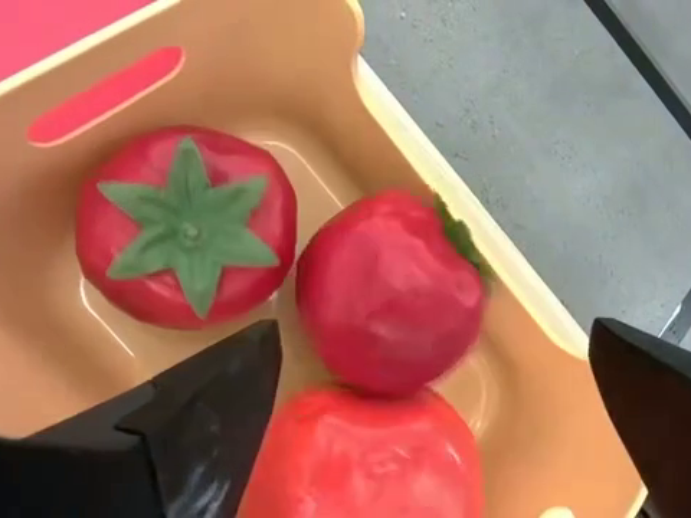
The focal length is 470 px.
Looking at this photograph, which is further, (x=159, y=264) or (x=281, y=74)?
(x=281, y=74)

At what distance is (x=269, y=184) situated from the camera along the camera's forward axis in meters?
0.14

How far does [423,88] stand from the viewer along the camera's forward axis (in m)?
1.20

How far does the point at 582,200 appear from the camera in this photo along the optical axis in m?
1.25

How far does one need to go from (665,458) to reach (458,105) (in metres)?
1.24

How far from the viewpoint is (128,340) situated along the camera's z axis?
7.17 inches

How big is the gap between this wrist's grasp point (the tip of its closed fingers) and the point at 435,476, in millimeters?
59

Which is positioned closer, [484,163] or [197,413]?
[197,413]

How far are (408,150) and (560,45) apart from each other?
1.43 meters

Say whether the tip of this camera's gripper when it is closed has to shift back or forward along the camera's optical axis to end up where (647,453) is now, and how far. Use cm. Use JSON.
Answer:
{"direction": "back", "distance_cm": 2.7}

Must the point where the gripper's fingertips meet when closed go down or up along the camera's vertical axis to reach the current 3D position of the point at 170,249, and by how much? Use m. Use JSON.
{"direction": "up", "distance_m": 0.022}

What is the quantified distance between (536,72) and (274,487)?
1.40 meters

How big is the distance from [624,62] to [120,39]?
1640mm

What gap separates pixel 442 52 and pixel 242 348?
1298mm

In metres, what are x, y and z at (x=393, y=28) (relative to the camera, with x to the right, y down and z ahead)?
(0.127, -0.600, 1.203)

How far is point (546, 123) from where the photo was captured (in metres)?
1.26

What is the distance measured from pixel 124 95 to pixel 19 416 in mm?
90

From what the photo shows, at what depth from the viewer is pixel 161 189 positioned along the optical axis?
0.433ft

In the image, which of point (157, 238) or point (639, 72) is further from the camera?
point (639, 72)

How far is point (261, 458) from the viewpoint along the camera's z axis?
15.0cm

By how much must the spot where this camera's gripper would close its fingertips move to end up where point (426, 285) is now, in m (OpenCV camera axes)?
(0.004, -0.011, 0.038)

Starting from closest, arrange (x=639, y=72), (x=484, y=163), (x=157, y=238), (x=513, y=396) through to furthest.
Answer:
(x=157, y=238) < (x=513, y=396) < (x=484, y=163) < (x=639, y=72)

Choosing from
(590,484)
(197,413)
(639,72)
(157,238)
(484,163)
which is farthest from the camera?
(639,72)

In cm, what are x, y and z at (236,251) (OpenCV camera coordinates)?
(-3.0, -0.2, 13.5)

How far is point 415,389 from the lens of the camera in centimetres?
15.4

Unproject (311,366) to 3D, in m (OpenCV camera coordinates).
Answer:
(-0.013, 0.044, 0.191)

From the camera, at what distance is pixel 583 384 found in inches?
6.47
